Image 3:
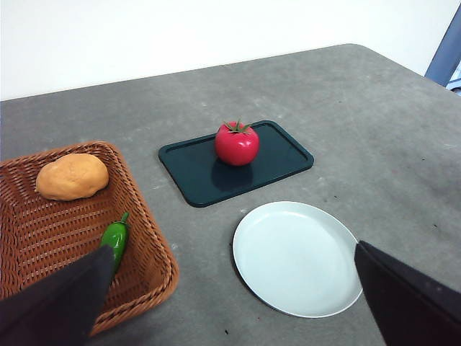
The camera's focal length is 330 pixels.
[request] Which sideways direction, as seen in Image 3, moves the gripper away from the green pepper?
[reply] right
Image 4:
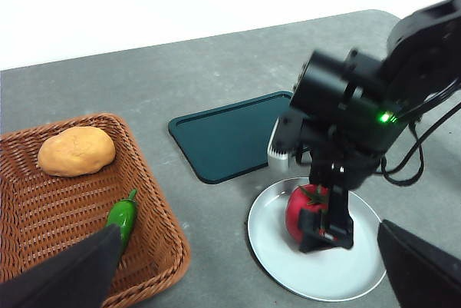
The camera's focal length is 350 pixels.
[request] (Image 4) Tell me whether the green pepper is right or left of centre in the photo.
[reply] left
